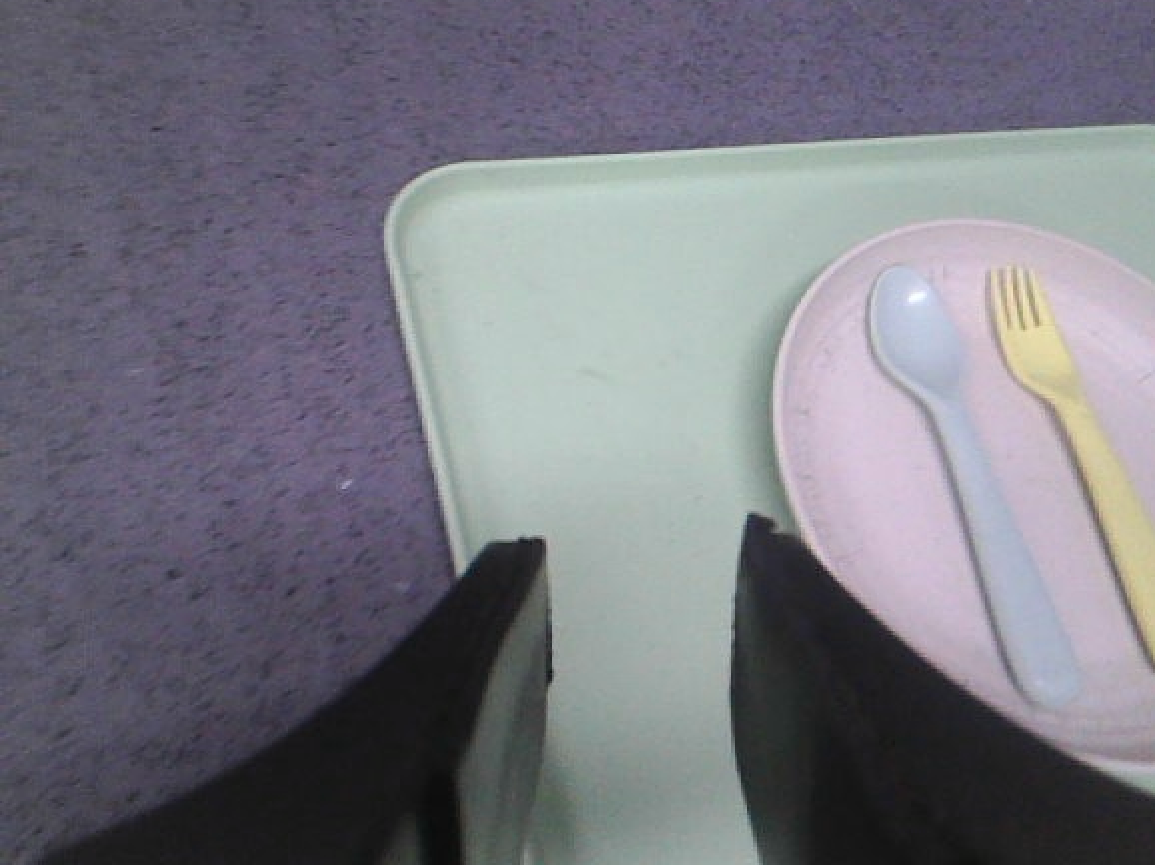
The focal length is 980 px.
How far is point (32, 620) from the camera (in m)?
0.26
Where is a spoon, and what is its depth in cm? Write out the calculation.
Position in the image: (916, 346)
Endpoints: (885, 269), (1069, 699)
Size in the image = sqrt((1069 - 885)**2 + (699 - 269)**2) = 468 px
True size ~ 15.5 cm
Distance from the camera = focal length * true size / size in the image = 980 * 15.5 / 468 = 32.5 cm
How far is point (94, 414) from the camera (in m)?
0.29
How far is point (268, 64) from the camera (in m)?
0.37
